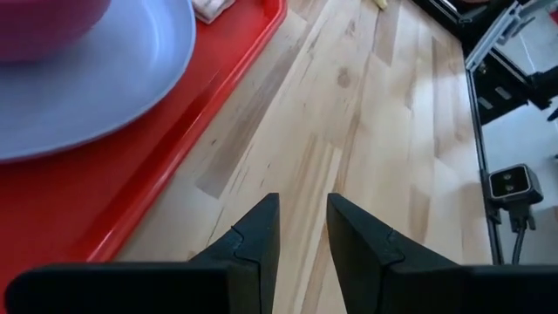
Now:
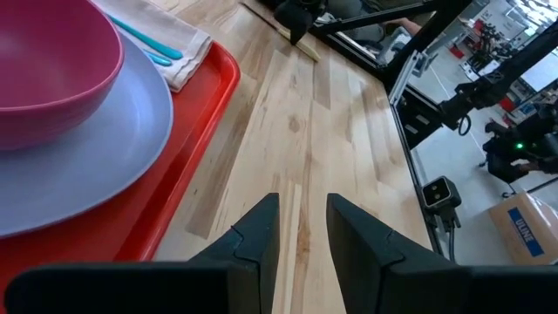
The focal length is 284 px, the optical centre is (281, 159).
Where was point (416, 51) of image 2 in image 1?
[515, 5]
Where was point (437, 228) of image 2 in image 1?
[500, 225]
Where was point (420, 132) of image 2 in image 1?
[496, 107]
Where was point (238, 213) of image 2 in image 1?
[260, 173]
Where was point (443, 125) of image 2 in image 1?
[529, 102]
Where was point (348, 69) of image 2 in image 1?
[420, 21]
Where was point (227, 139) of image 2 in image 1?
[260, 86]
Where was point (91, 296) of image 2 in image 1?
on the gripper
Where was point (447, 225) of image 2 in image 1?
[516, 224]
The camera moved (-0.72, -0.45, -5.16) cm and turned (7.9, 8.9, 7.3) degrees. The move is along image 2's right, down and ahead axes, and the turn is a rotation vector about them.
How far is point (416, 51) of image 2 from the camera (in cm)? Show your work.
In image 1: (515, 5)
Lens distortion: small
Without the rotation = (515, 5) rotated by (-7.9, -8.9, -7.3) degrees = (422, 43)
Parallax in y = 43 - 51 = -8 px, too small to triangulate
Depth ~ 71.5 cm
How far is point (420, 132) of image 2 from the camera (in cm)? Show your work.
In image 1: (496, 107)
Lens distortion: small
Without the rotation = (496, 107) rotated by (-7.9, -8.9, -7.3) degrees = (425, 128)
Parallax in x = 425 - 420 = 5 px, too small to triangulate
Depth ~ 86.5 cm
